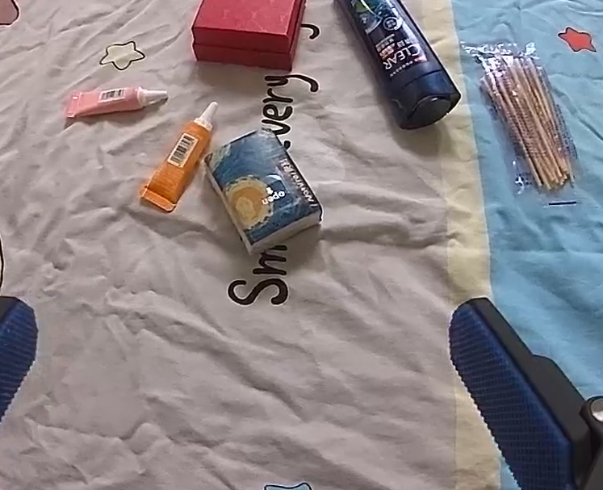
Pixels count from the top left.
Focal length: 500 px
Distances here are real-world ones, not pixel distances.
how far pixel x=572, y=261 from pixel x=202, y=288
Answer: 23cm
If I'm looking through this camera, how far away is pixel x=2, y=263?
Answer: 29cm
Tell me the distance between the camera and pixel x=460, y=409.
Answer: 26cm
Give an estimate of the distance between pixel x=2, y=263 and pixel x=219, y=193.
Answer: 16cm
